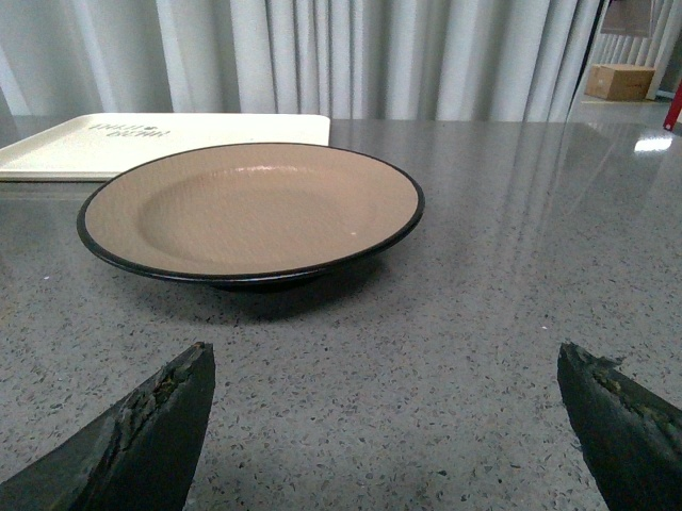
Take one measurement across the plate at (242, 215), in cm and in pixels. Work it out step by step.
Real size ≈ 20.6 cm
Opposite edges: (78, 227), (423, 203)
Size in the image = sqrt((423 - 78)^2 + (227 - 203)^2) = 346 px
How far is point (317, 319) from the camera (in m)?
0.249
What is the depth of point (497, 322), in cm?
25.0
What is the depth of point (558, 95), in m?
0.693
